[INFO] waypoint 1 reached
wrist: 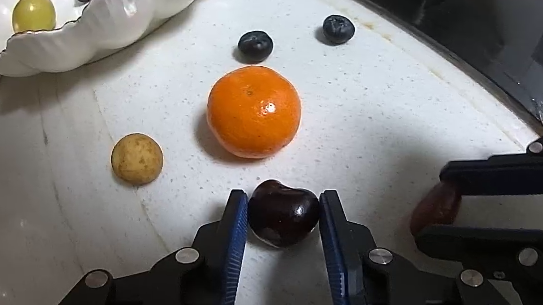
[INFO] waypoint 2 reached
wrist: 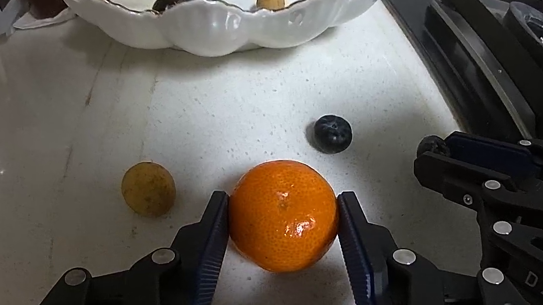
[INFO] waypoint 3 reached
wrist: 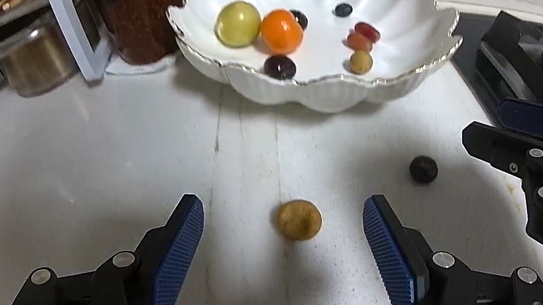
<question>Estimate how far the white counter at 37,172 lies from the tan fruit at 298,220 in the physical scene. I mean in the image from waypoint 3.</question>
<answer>Close to 253 mm.</answer>
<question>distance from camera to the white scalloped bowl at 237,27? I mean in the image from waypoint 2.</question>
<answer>I'd say 151 mm.</answer>
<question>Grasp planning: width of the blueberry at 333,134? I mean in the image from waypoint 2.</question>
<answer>Around 24 mm across.</answer>
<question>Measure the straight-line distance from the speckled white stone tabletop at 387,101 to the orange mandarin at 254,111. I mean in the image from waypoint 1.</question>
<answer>Best guess: 84 mm.</answer>
